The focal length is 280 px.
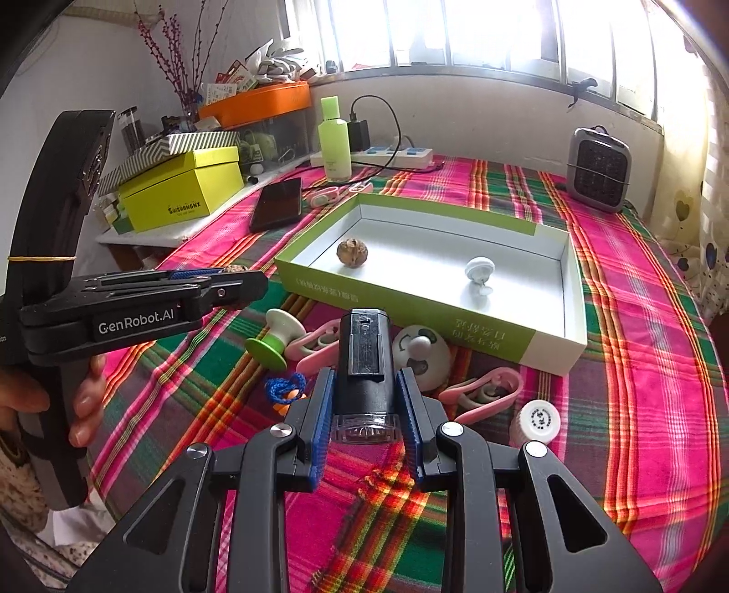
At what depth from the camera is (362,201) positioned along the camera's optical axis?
0.316 m

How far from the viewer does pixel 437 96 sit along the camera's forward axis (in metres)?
0.510

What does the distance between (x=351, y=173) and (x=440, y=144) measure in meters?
0.295

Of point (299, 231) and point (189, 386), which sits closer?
point (189, 386)

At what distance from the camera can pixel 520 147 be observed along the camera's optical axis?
507 millimetres

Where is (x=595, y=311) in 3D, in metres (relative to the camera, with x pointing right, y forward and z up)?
(0.207, 0.185, -0.005)

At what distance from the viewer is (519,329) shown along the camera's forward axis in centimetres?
14.7

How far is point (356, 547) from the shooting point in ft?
0.334

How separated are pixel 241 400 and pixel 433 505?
0.138 meters

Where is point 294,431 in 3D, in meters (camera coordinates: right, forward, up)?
(-0.020, 0.076, -0.037)

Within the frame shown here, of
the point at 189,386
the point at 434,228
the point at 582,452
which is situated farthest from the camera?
the point at 434,228

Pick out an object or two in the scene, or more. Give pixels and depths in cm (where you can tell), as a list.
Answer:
- green-and-white knob [274, 340]: 17.8 cm
- blue cord [285, 392]
- white cap [538, 420]: 12.0 cm
- round white toy [422, 351]: 16.0 cm
- black gadget [365, 361]: 11.4 cm

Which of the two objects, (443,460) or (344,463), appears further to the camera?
(344,463)

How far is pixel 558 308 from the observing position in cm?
19.4

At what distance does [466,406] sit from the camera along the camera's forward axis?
0.480ft

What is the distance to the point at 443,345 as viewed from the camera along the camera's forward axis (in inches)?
6.80

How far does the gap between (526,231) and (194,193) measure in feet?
1.706

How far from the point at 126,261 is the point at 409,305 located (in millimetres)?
1098
